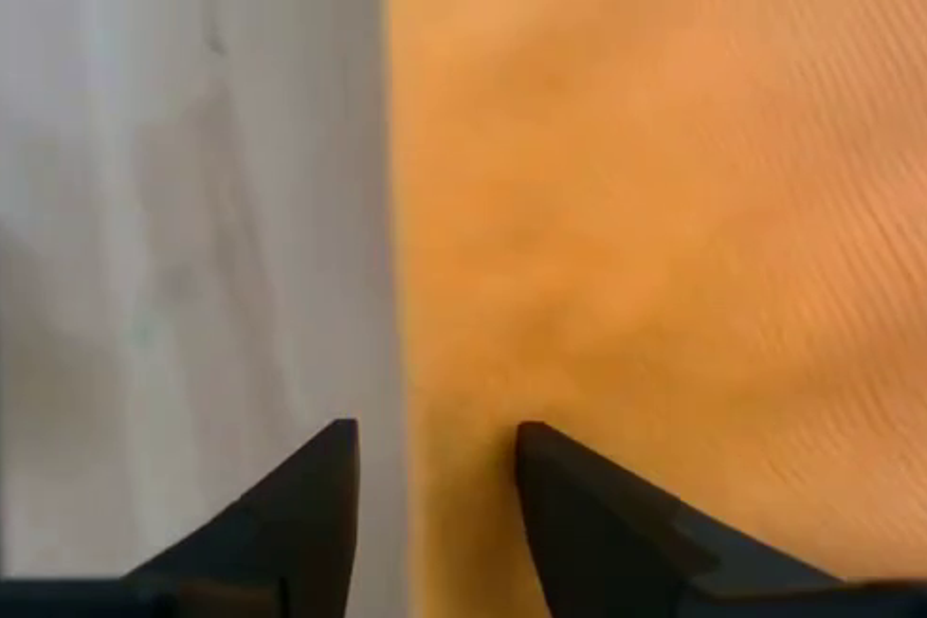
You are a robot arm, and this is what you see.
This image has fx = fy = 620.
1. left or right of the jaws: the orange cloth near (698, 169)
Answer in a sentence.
I'm going with right.
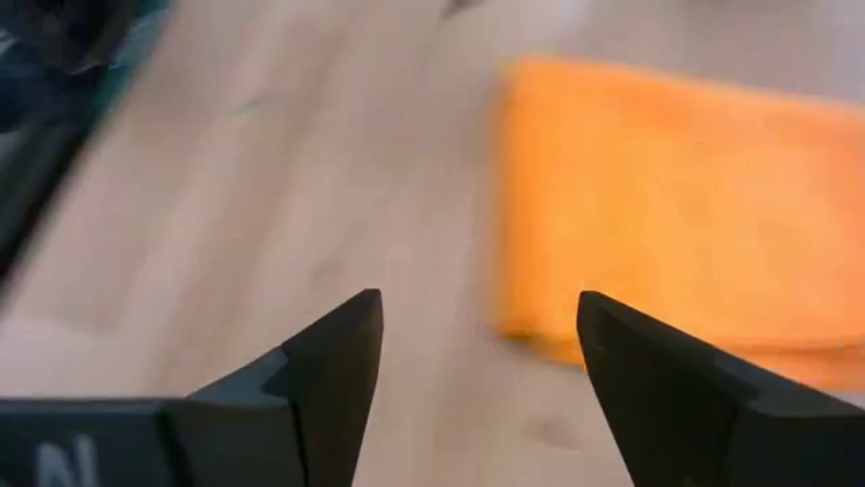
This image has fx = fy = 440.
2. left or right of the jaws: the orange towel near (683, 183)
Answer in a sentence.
I'm going with right.
